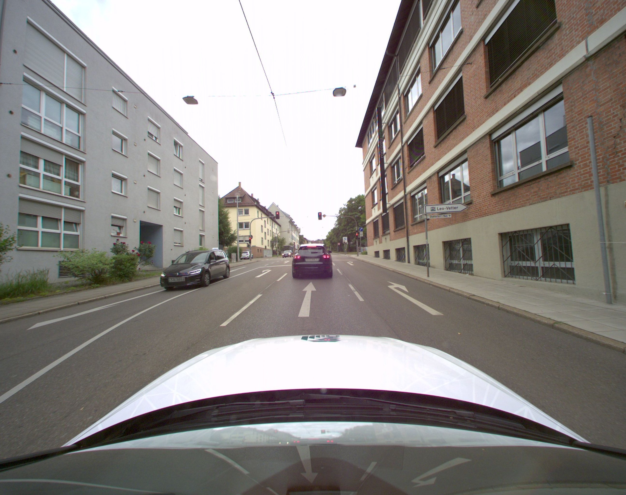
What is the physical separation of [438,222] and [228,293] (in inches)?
439

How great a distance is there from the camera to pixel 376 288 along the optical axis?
8409 mm

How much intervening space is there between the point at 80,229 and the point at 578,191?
20.8 metres

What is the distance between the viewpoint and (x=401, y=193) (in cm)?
1821

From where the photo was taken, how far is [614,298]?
518cm

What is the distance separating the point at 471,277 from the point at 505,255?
1481 millimetres

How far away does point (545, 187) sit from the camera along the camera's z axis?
6655mm

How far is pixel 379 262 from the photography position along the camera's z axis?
18.7 meters

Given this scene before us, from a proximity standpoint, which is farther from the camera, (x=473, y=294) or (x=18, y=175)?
(x=18, y=175)

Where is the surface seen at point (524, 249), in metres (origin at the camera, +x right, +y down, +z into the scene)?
(6.63, 0.10, 7.51)

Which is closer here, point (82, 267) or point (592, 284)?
point (592, 284)

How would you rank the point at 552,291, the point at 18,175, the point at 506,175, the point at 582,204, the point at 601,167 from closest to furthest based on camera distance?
the point at 601,167 → the point at 582,204 → the point at 552,291 → the point at 506,175 → the point at 18,175

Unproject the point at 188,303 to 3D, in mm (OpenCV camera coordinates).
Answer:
(-3858, 1683, 6986)

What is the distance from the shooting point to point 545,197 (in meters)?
6.70

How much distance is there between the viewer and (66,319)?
19.6 feet

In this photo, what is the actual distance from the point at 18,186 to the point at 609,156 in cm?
2011

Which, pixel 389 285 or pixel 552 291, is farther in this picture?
pixel 389 285

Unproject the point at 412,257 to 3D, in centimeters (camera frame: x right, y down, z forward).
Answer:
(669, 79, 1646)

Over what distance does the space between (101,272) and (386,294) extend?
528 inches

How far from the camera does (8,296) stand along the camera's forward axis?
8.36 meters

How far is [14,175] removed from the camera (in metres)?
10.1

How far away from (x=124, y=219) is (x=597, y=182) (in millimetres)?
22023

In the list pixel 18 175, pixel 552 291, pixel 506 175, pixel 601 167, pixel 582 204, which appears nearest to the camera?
pixel 601 167
